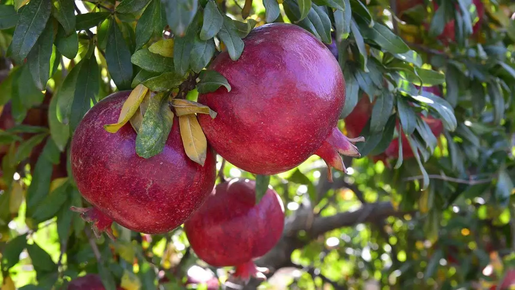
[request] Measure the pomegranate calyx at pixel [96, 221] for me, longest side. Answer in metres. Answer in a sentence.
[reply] The real-world length of the pomegranate calyx at pixel [96, 221] comes to approximately 0.03 m.
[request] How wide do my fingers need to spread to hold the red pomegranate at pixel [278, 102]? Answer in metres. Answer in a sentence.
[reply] A gripper closing on the red pomegranate at pixel [278, 102] needs an opening of about 0.10 m.
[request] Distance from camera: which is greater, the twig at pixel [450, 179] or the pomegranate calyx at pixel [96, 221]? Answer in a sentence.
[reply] In this photo, of the twig at pixel [450, 179] and the pomegranate calyx at pixel [96, 221], the more distant one is the twig.
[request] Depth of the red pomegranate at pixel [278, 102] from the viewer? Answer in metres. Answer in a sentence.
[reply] By my estimate, the red pomegranate at pixel [278, 102] is 0.46 m from the camera.
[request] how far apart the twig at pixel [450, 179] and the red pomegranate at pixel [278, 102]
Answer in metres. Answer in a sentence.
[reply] As the crow flies, the twig at pixel [450, 179] to the red pomegranate at pixel [278, 102] is 0.42 m.
